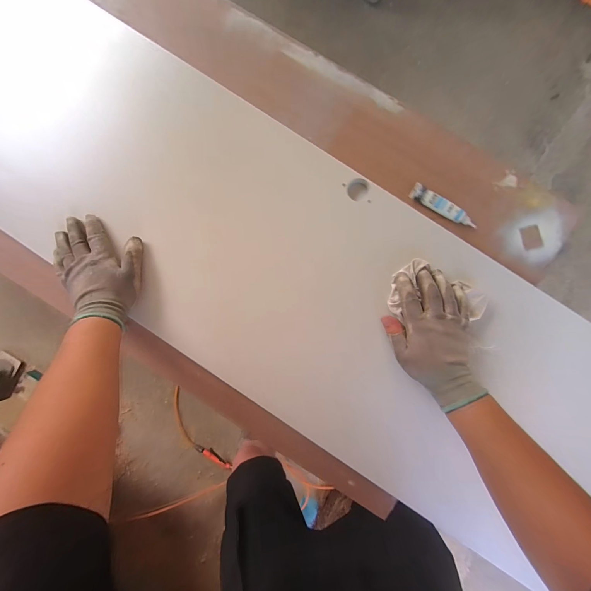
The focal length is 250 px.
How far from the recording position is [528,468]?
0.937 ft

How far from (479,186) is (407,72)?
107.8 centimetres

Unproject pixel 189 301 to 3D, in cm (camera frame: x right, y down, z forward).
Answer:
(-18.5, 1.0, 43.9)

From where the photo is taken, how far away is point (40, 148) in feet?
1.445

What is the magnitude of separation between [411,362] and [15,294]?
1.799 meters

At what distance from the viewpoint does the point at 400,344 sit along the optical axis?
369 mm

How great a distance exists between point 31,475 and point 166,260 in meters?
0.299

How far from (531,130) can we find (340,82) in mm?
1216

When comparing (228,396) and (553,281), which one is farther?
(553,281)

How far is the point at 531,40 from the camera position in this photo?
1.100m

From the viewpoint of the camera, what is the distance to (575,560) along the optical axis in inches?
9.64

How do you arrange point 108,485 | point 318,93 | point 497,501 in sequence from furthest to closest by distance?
point 318,93 → point 497,501 → point 108,485

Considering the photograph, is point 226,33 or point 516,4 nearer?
point 226,33

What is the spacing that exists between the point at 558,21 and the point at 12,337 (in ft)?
9.416

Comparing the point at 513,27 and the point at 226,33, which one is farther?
the point at 513,27

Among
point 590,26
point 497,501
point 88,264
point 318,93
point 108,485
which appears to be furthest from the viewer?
point 590,26

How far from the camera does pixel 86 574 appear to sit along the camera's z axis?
0.199 m

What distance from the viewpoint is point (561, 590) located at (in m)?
0.253

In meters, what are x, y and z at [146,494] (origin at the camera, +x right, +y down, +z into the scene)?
(-0.684, 0.913, 1.154)

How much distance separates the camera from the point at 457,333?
34.9 centimetres

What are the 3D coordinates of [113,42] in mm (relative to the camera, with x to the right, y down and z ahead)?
(-290, -403, 401)

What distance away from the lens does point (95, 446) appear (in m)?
0.240

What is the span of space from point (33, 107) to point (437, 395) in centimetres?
79.3
